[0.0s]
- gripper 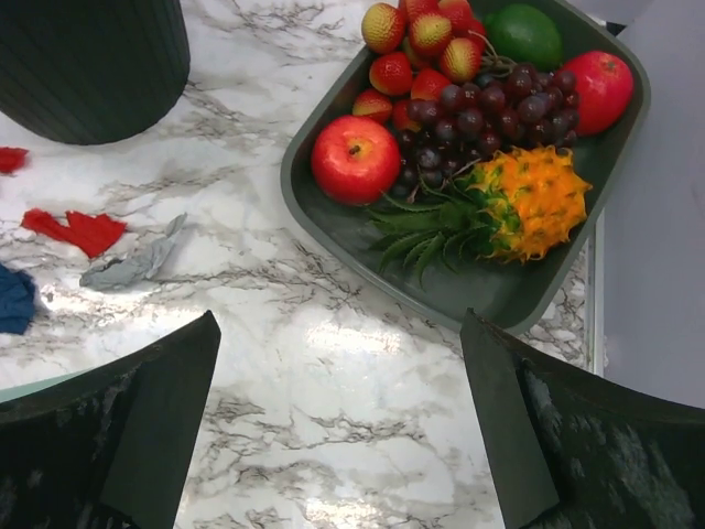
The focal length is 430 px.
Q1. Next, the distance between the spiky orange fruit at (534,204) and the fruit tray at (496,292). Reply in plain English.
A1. Roughly 104 mm in a straight line.

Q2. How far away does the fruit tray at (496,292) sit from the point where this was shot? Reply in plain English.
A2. 413 mm, roughly.

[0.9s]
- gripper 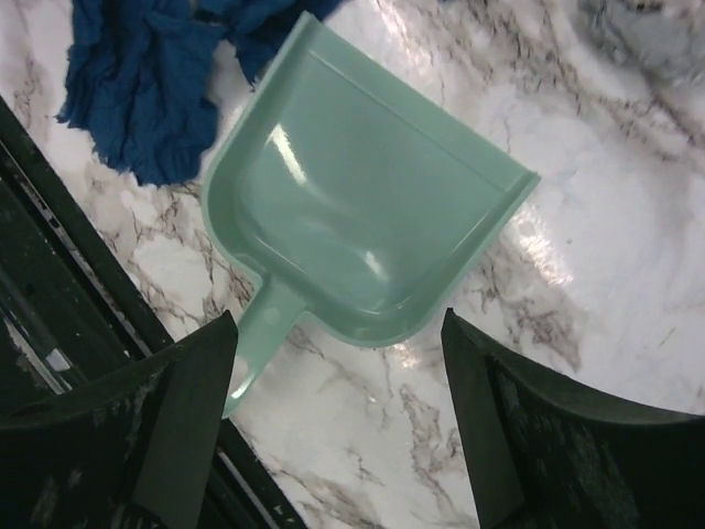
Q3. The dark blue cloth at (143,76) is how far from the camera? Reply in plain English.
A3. It's roughly 231 mm from the lens.

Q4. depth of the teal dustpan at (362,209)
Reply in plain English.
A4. About 239 mm.

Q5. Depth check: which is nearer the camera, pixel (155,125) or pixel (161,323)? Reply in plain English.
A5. Pixel (155,125), it seems.

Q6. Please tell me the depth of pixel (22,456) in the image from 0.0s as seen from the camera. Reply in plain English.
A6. 63 mm.

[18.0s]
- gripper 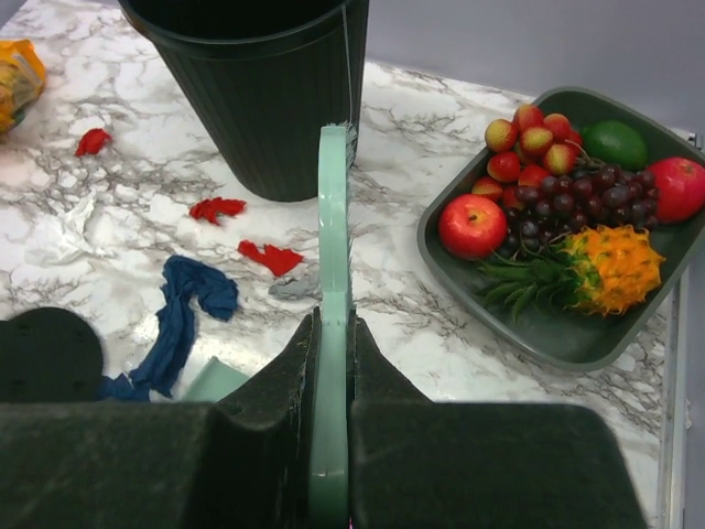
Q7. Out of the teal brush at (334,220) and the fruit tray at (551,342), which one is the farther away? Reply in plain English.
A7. That would be the fruit tray.

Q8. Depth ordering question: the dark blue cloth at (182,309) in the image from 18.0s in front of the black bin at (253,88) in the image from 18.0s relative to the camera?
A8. No

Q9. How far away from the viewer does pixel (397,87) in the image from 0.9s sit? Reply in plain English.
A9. 223 mm, roughly.

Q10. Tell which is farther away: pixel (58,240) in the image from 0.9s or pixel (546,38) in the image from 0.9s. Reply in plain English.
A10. It would be pixel (58,240) in the image from 0.9s.

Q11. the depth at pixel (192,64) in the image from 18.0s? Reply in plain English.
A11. Pixel (192,64) in the image from 18.0s sits about 365 mm away.

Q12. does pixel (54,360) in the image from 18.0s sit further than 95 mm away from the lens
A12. Yes

